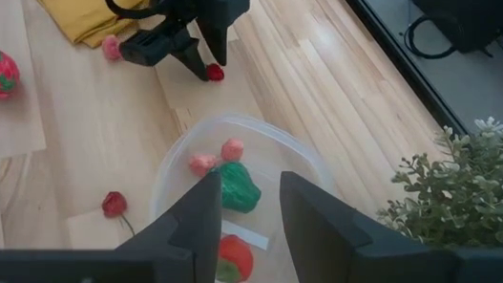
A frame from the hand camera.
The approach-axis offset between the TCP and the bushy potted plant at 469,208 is 0.092 m.
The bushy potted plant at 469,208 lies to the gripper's right.
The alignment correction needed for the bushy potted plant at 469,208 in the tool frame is 0.164 m right and 0.076 m down.
